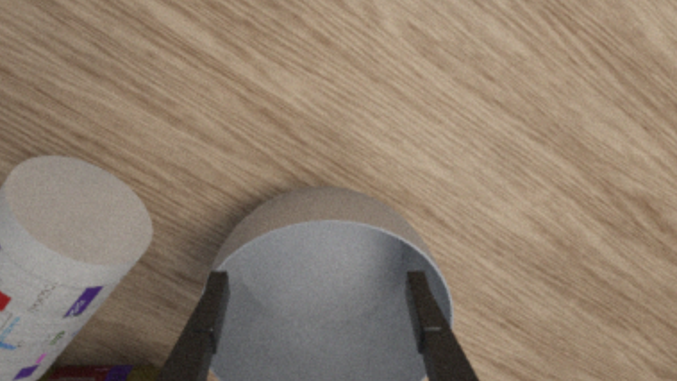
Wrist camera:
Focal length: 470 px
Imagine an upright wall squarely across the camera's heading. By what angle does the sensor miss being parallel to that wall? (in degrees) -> Around 62°.
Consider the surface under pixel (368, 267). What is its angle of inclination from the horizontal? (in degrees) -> Around 0°.
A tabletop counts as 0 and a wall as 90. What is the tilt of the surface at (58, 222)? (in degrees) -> Around 90°.
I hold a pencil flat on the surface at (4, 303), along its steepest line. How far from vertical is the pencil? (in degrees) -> Around 86°.
